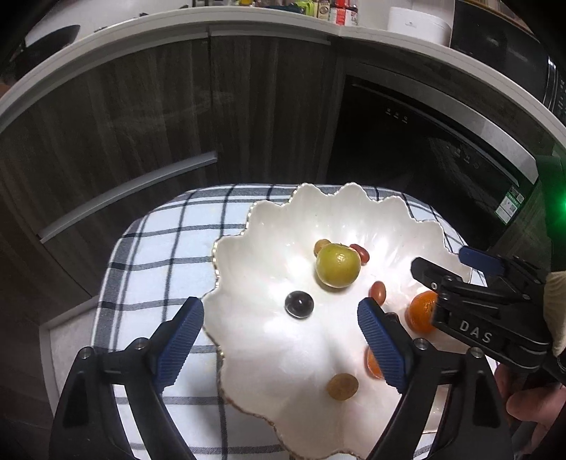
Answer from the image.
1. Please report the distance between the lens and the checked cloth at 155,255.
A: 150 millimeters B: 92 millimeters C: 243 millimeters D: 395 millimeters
C
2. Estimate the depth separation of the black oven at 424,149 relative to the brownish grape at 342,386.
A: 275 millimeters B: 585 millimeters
A
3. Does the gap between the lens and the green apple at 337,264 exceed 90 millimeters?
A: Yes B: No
A
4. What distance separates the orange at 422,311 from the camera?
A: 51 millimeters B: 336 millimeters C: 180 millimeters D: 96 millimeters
C
